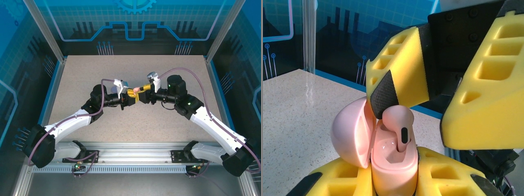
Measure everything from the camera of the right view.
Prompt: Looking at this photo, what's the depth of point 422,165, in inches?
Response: Roughly 2.6 inches.

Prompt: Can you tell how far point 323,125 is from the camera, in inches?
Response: It's roughly 18.7 inches from the lens.

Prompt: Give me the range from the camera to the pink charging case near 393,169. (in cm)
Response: 6.0 centimeters.

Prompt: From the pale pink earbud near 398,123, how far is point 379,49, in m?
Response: It comes to 0.062 meters.

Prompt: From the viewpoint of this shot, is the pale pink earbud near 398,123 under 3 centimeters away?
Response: no

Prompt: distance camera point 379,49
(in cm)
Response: I'd say 11.3 centimeters.

